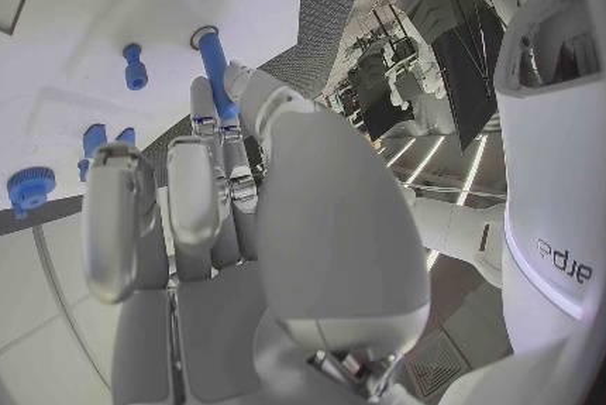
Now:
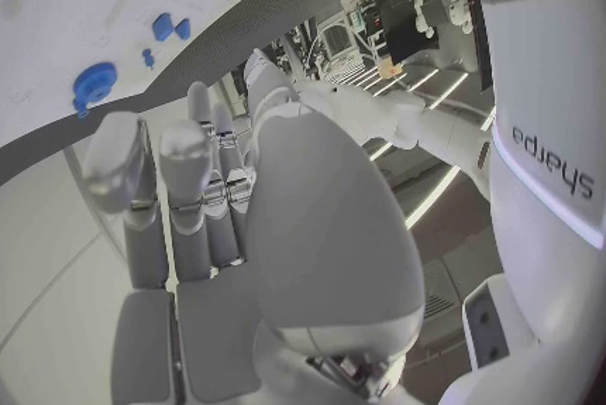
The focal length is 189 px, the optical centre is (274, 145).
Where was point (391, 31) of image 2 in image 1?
[368, 110]
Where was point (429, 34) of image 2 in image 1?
[404, 107]
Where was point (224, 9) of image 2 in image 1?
[181, 114]
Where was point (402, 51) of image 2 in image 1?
[379, 127]
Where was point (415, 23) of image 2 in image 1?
[390, 99]
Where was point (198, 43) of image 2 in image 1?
[155, 147]
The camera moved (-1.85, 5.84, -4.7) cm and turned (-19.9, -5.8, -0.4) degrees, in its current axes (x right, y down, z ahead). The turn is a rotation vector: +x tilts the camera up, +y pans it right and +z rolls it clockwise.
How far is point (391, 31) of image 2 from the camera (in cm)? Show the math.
In image 1: (368, 110)
Lens distortion: too large to triangulate
Depth by eye ≈ 219.5 cm
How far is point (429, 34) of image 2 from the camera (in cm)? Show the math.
In image 1: (404, 107)
Lens distortion: too large to triangulate
Depth by eye ≈ 200.7 cm
